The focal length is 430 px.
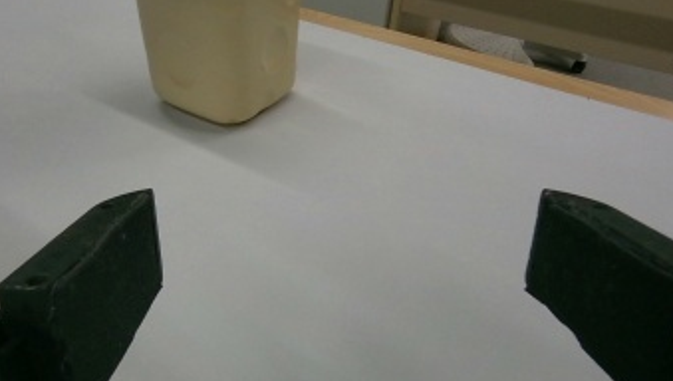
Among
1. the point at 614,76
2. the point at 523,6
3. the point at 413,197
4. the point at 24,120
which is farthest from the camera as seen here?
the point at 614,76

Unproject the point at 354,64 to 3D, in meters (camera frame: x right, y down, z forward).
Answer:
(0.015, -0.108, 0.370)

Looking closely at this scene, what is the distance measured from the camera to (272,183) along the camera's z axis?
0.239 m

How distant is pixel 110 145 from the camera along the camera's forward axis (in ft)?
0.829

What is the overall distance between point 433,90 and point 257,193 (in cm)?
18.2

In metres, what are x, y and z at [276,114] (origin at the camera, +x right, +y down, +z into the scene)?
(-0.042, -0.053, 0.296)

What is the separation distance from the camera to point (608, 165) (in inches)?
11.12

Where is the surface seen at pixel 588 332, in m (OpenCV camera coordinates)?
(0.048, 0.027, 0.086)

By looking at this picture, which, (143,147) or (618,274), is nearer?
(618,274)

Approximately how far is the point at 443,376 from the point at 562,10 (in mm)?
1358

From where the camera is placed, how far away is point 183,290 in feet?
0.588

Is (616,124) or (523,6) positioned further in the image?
(523,6)

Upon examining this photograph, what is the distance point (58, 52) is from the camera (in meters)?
0.345

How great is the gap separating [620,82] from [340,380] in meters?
2.061

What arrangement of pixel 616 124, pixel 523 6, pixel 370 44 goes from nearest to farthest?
pixel 616 124 → pixel 370 44 → pixel 523 6

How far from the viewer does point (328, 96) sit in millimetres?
323

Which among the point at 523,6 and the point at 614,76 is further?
the point at 614,76

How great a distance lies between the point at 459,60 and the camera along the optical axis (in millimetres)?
448

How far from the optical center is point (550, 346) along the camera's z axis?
0.584 ft

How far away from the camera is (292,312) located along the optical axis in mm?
177

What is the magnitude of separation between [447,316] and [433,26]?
186.9cm

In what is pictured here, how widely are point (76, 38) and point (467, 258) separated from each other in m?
0.377
